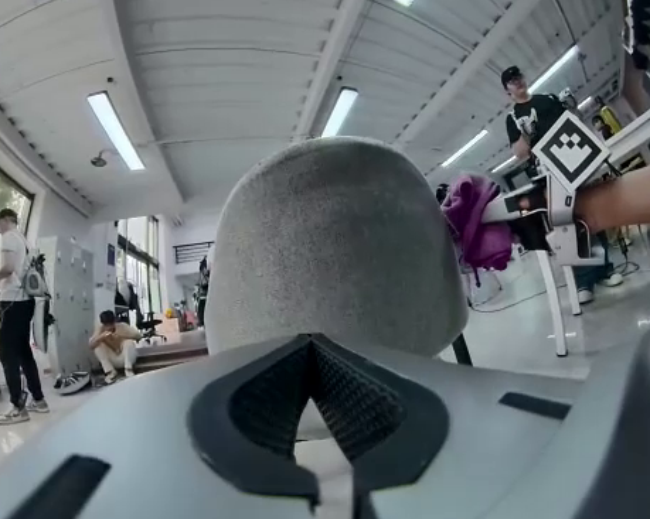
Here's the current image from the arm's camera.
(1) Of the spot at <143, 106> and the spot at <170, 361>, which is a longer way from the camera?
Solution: The spot at <170, 361> is further away.
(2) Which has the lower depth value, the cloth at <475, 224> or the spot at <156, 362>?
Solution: The cloth at <475, 224> is closer to the camera.
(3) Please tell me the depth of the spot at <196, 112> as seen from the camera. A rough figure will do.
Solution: Roughly 1.9 m.
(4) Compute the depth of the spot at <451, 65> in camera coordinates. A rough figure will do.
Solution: Looks like 2.0 m.
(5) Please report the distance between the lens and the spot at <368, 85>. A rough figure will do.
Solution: 2.2 m or so.
